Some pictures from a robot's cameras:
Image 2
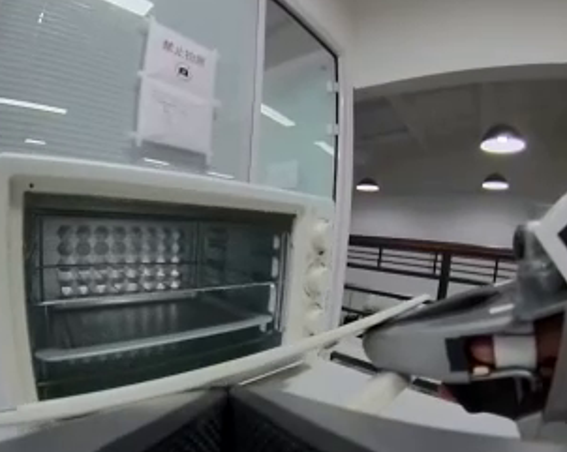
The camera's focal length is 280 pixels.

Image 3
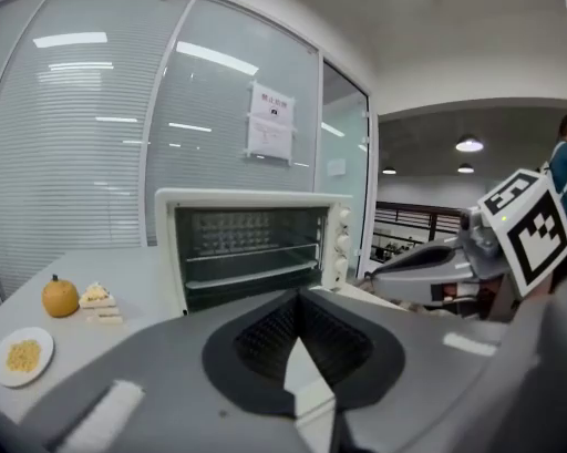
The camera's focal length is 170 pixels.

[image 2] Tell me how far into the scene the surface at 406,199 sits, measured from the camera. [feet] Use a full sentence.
From where the picture was taken, the surface at 406,199 is about 19.3 ft away.
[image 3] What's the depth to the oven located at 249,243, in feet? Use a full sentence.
Relative to the camera, the oven located at 249,243 sits at a depth of 1.8 ft.
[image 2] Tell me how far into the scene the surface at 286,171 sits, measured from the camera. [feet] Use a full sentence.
The picture puts the surface at 286,171 at a depth of 5.3 ft.
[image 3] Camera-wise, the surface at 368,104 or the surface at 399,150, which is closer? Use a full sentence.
When the surface at 368,104 and the surface at 399,150 are compared by distance to the camera, the closer is the surface at 368,104.
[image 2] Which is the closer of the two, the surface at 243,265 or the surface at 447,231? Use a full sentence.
Of the two, the surface at 243,265 and the surface at 447,231, the one nearest the camera is the surface at 243,265.
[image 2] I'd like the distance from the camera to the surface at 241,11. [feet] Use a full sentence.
In camera coordinates, the surface at 241,11 has a depth of 3.8 ft.
